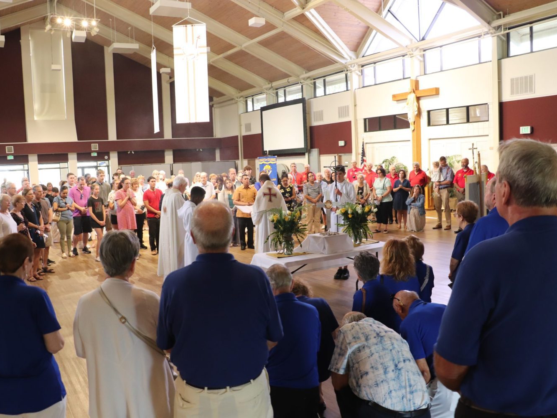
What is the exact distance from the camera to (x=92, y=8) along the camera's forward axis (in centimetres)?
1820

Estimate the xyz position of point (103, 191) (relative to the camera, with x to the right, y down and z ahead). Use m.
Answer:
(-4.24, -0.43, 11.77)

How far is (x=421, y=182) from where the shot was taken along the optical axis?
38.1 feet

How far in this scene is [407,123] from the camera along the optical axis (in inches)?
610

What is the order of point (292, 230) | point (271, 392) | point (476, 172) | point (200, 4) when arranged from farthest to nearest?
point (200, 4), point (476, 172), point (292, 230), point (271, 392)

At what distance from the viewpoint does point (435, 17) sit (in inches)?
548

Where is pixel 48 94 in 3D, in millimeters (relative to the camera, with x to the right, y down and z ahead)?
(-8732, -4349, 18434)

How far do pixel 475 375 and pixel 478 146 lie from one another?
13.3 m

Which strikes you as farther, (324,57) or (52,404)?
(324,57)

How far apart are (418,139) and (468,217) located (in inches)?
433

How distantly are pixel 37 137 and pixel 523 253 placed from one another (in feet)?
72.4

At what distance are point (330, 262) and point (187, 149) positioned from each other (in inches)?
742

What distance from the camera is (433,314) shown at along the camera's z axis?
8.77 ft

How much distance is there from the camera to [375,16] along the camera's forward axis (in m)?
13.7

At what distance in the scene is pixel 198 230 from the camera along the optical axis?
2034 millimetres

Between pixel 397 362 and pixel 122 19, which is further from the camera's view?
pixel 122 19

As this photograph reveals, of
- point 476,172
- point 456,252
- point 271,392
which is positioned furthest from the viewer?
point 476,172

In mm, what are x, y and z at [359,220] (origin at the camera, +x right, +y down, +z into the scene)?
(1057, 144, 6378)

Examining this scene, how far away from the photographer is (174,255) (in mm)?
7190

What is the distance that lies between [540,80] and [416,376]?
11.8 m

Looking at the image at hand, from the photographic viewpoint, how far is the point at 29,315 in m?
2.15

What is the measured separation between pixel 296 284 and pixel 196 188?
10.6ft
